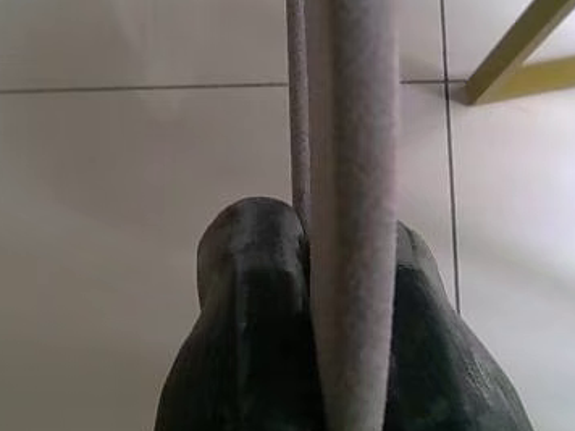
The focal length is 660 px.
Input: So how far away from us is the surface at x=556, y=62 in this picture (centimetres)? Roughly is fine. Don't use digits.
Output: sixty-seven centimetres
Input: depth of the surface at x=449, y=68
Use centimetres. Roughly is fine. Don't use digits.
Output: seventy centimetres
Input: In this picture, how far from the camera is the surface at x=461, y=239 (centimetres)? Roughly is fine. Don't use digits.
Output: sixty-five centimetres
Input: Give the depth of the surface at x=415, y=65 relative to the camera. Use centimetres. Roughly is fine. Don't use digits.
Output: seventy centimetres
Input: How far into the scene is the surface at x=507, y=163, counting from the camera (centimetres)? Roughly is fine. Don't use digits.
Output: sixty-six centimetres
